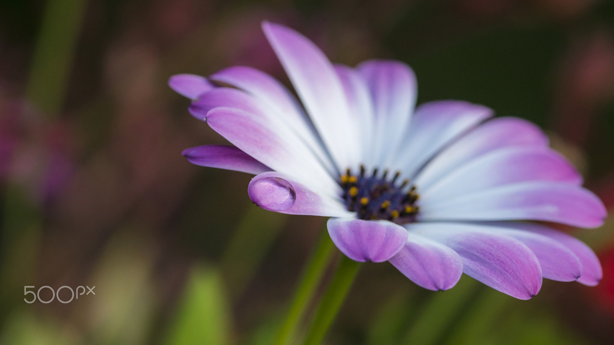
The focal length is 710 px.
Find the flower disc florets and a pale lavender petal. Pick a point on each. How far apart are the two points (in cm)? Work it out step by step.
Flower disc florets: pixel (379, 196), depth ≈ 9.9 cm
Pale lavender petal: pixel (520, 205), depth ≈ 9.4 cm
Difference across the image ≈ 1.8 cm
Depth difference = 9.9 − 9.4 = 0.5 cm
Distance = √(difference across the image² + depth difference²) = √(1.8² + 0.5²) = 1.9 cm
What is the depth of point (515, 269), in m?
0.079
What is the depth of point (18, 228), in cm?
14.7
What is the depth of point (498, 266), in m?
0.079
